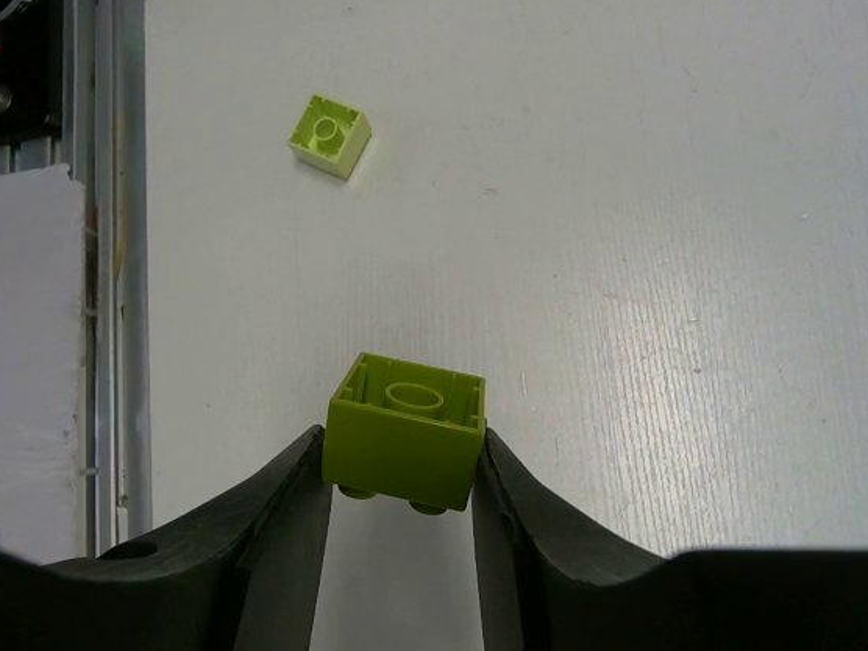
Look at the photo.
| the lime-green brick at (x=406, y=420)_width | 3 centimetres |
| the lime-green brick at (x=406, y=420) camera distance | 12 centimetres |
